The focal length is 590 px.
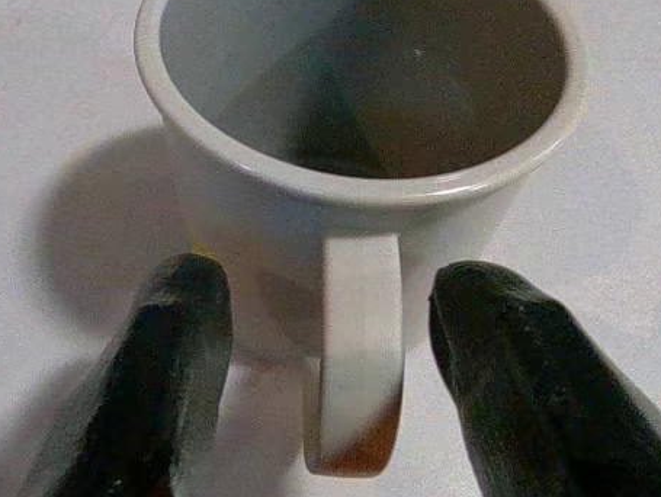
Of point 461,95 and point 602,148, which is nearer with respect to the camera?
point 461,95

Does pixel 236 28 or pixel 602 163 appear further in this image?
pixel 602 163

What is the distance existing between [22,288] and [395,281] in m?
0.107

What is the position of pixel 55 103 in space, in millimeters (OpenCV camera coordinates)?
(-90, -48, 186)

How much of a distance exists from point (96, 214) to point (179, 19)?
72mm

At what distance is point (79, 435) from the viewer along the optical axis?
61 millimetres

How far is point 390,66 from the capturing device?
155 mm

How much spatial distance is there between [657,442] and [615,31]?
0.723 feet

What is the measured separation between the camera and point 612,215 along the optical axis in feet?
0.602

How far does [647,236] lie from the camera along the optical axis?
18.1 cm

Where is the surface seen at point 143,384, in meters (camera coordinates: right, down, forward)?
(-0.021, 0.016, 0.066)

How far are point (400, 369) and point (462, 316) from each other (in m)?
0.014

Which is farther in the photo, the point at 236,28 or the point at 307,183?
the point at 236,28

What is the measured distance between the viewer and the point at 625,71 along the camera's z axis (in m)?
0.225

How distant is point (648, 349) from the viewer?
0.524ft

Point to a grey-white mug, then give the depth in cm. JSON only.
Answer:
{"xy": [361, 55], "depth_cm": 15.5}

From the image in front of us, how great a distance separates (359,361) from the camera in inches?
3.37

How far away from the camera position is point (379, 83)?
0.526ft
